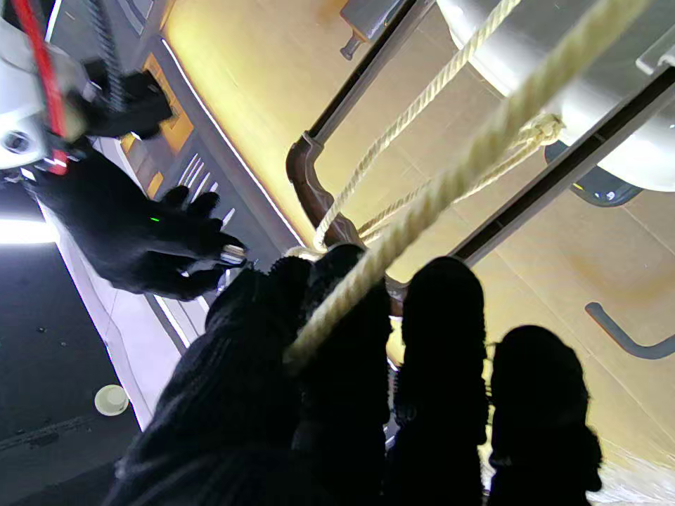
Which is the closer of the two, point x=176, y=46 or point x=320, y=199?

point x=320, y=199

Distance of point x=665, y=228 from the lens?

30.0 centimetres

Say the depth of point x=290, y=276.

9.2 centimetres

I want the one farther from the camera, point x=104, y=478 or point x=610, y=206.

point x=104, y=478

